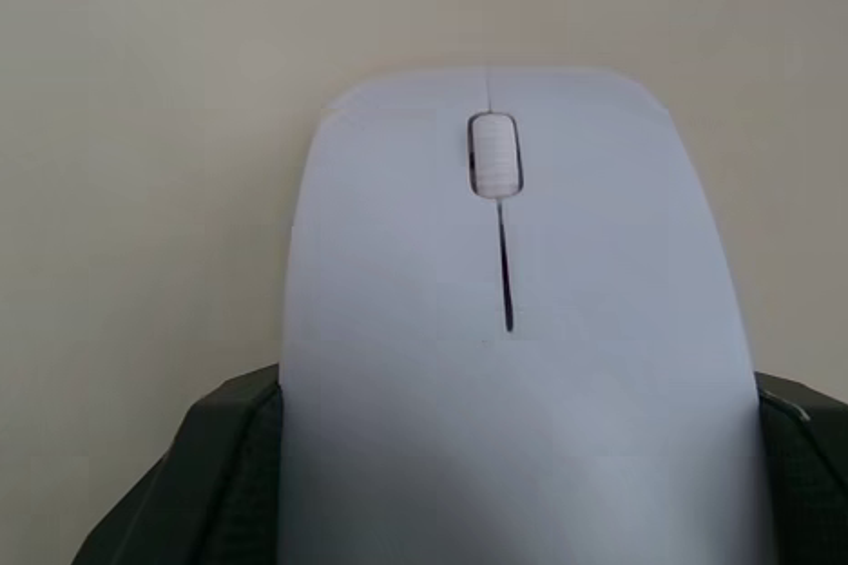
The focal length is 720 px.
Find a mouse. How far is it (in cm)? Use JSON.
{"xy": [528, 560], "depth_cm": 7.2}
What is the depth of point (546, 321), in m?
0.083
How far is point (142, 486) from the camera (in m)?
0.072
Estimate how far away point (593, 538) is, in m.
0.073
